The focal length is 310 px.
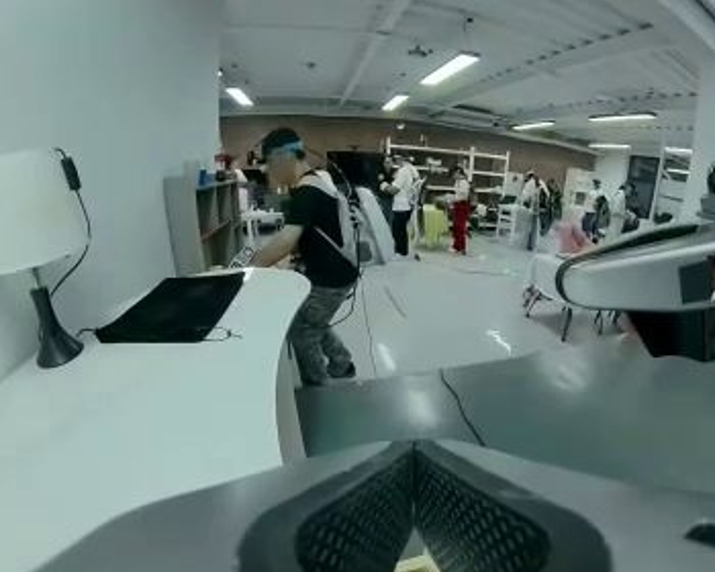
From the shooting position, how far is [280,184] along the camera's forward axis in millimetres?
1543

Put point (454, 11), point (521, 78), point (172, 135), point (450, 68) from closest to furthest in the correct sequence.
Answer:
point (172, 135) < point (454, 11) < point (450, 68) < point (521, 78)

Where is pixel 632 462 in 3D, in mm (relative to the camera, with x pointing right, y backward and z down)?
(1157, -895, 772)

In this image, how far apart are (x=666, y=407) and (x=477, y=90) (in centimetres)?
455.1

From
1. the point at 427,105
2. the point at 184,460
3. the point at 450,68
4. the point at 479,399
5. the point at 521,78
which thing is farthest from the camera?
the point at 427,105

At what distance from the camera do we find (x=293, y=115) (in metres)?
5.01

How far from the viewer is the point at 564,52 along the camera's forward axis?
2367mm

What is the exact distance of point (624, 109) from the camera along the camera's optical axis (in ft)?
10.25

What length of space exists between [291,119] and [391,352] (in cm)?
459.7

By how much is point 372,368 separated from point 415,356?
0.34 meters

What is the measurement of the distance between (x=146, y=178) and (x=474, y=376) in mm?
1720

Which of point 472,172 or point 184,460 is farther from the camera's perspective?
point 472,172

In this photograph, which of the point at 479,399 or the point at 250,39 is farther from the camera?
the point at 250,39

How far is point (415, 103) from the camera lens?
477.2cm

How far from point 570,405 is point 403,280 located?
242.6 centimetres

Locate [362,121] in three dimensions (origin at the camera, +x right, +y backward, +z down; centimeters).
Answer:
(2.8, -500.0, -282.5)

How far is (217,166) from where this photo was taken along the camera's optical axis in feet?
5.71

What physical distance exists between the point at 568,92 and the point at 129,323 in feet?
17.38

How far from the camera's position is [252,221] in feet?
13.52

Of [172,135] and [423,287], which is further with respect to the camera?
[423,287]

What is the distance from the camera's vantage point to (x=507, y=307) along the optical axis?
2883 millimetres

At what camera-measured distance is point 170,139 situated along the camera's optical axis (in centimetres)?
118.0

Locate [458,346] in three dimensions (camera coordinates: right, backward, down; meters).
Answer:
(0.771, -2.256, 0.467)
